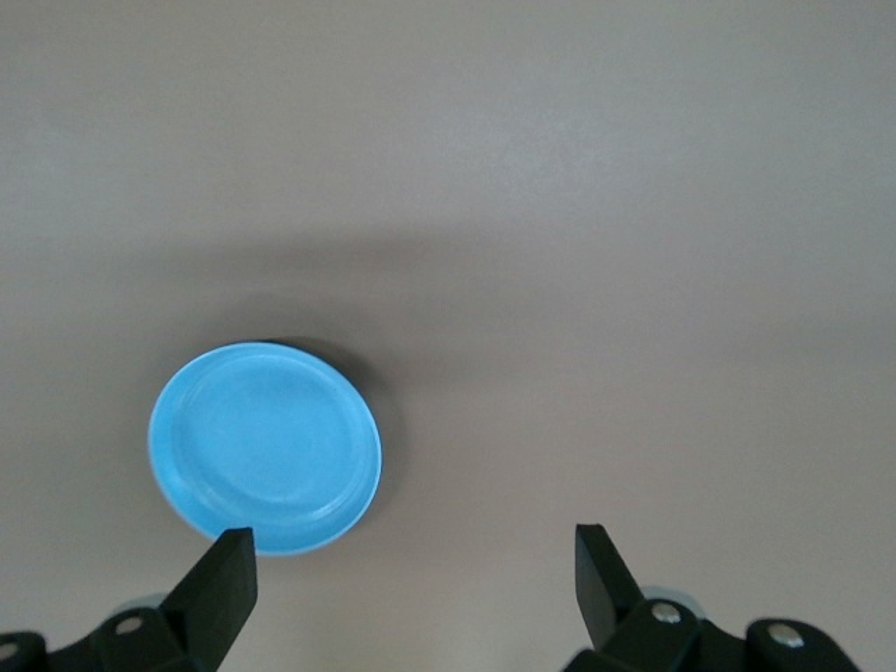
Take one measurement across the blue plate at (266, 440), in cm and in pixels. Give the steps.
Physical size ≈ 19.9 cm
Edges: (154, 408), (377, 485)
Size in the image = √((377 - 154)² + (485 - 408)²) = 236 px
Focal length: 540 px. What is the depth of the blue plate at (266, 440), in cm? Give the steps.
Distance from the camera = focal length × physical size / size in the image = 540 × 19.9 / 236 = 45.5 cm
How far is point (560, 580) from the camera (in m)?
0.52
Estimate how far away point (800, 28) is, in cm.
39.7
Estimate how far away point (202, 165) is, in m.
0.43
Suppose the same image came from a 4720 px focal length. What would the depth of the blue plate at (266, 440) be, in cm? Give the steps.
Distance from the camera = focal length × physical size / size in the image = 4720 × 19.9 / 236 = 398.0 cm
